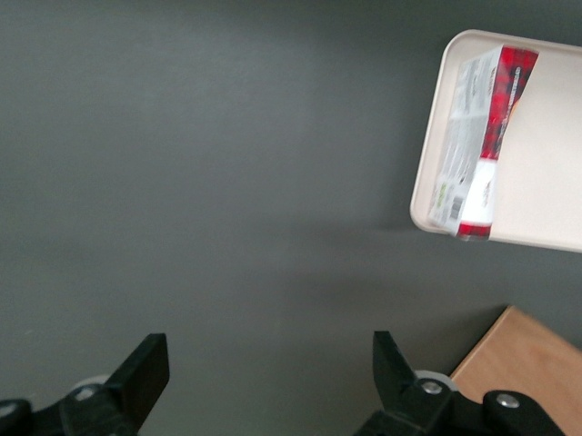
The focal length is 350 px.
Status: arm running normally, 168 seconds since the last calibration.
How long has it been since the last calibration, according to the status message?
168 seconds

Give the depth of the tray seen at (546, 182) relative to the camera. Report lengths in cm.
50.0

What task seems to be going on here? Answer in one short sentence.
A robot gripper seems to be picking up or placing a package.

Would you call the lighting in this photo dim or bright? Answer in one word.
Dim

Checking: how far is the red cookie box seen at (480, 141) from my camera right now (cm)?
40.8

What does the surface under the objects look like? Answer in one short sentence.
It is a plain, smooth, dark grey surface.

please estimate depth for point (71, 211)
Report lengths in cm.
49.9

